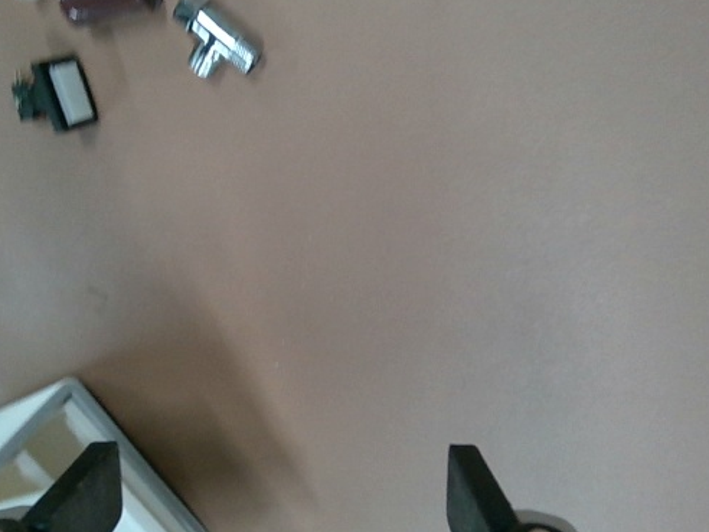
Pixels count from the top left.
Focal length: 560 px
please estimate depth for the surface at (476,420)
[A] 134.5 centimetres
[B] 26.2 centimetres
[C] 77.9 centimetres
[D] 45.2 centimetres

[D]

what is distance of the surface at (287,65) to the camera
[A] 72.8 centimetres
[B] 147.2 centimetres
[C] 36.0 centimetres
[D] 17.8 centimetres

[C]

Assess if the surface at (251,453) is at a larger distance from the camera than the surface at (104,492).
[A] Yes
[B] No

[A]

how about the surface at (59,408), is it farther than 30 centimetres from the camera
[A] No
[B] Yes

[B]

Work out how far the surface at (169,234) is from the camera's viewpoint.
[A] 28.1 centimetres
[B] 44.1 centimetres

[B]

